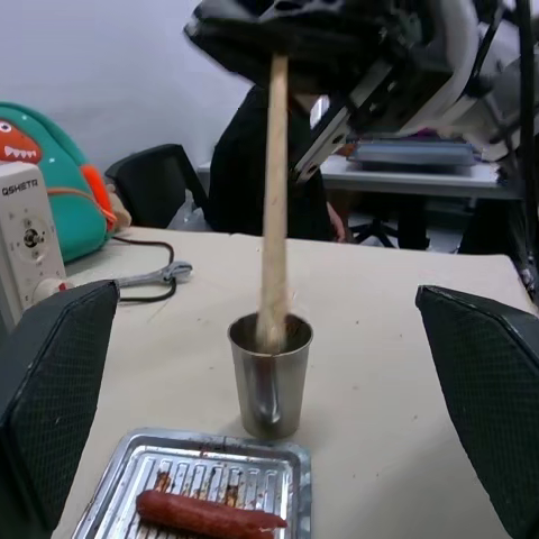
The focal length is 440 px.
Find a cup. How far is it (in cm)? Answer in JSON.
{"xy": [270, 370], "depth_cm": 30.3}
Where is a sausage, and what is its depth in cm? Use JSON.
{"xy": [210, 517], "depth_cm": 25.5}
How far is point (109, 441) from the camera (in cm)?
33.6
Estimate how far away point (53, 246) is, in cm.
38.0
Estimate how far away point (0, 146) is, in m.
0.590
